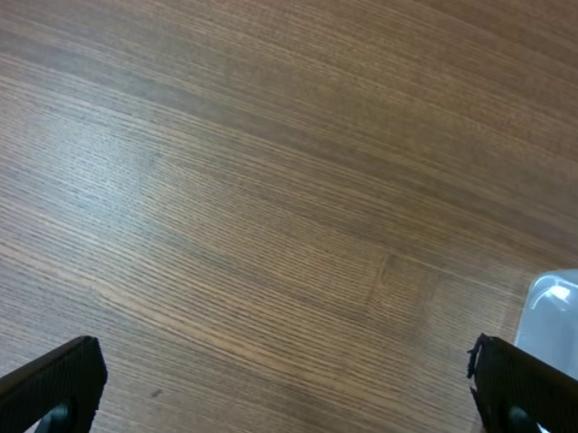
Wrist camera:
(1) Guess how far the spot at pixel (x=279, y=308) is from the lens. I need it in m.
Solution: about 0.248 m
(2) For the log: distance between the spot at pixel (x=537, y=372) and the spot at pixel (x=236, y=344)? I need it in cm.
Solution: about 19.4 cm
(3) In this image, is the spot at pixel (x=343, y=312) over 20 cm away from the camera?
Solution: yes
